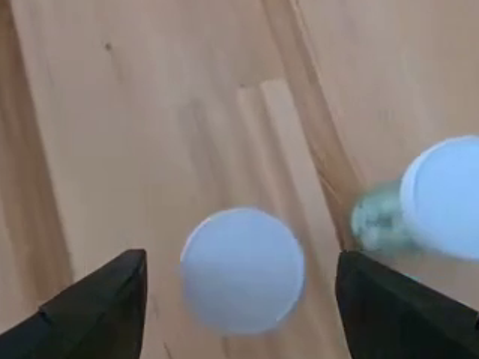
[INFO] the white cap at (242, 256) measured width (inches): 1.0
